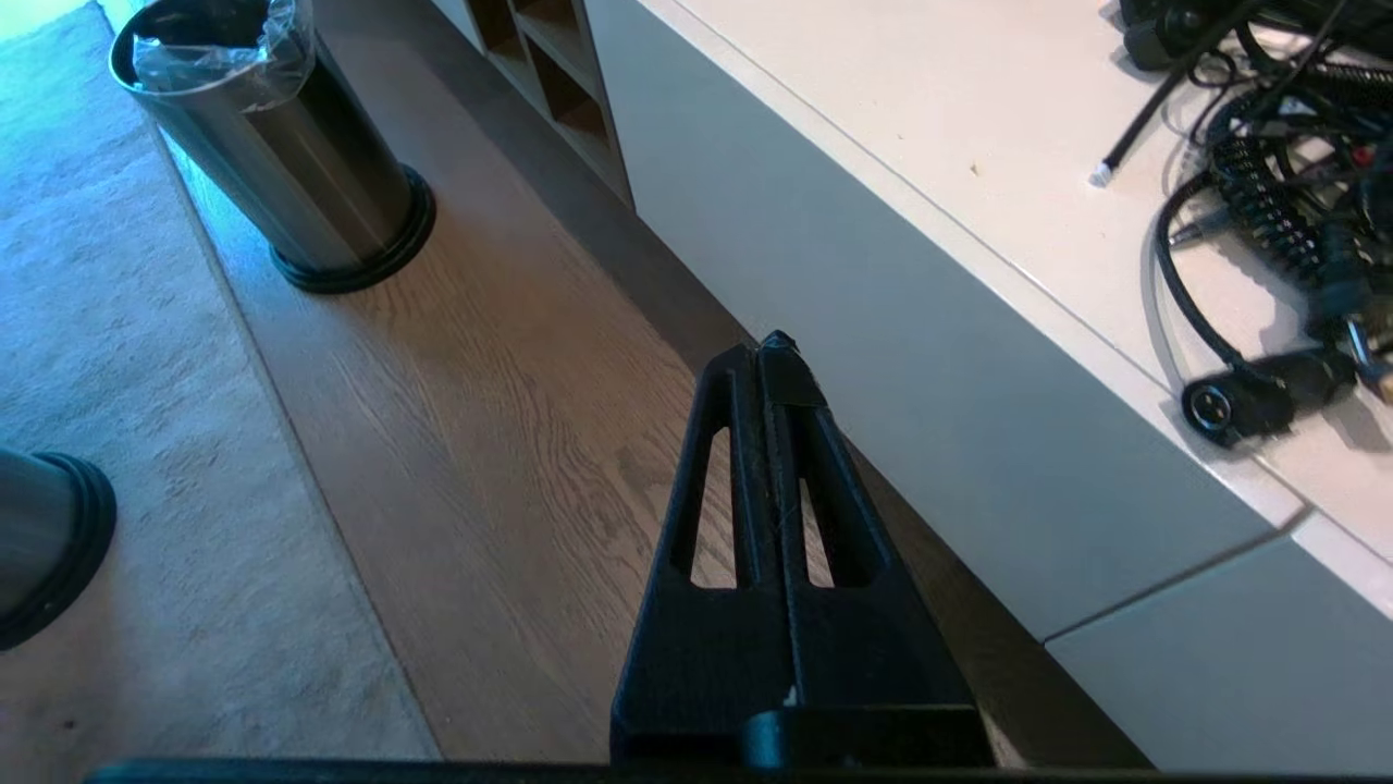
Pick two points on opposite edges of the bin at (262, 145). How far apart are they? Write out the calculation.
True size ≈ 18.2 cm
Edges: (217, 184), (343, 76)
Size in pixels = √((343 − 217)² + (184 − 76)²) = 166 px
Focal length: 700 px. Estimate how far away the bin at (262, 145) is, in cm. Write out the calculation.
Distance from the camera = focal length × true size / size in pixels = 700 × 18.2 / 166 = 76.7 cm
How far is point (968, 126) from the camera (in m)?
0.398
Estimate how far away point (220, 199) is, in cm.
101.8
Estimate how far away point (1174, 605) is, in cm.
37.3
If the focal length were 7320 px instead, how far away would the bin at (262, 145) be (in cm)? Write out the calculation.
Distance from the camera = focal length × true size / size in pixels = 7320 × 18.2 / 166 = 802.6 cm
